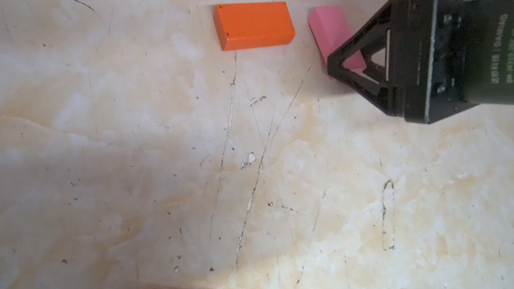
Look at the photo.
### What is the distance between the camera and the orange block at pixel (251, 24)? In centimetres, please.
21.2

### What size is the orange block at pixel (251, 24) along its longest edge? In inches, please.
2.5

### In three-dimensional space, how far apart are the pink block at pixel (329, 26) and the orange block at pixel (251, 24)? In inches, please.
2.8

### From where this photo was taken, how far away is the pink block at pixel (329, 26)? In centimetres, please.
23.6

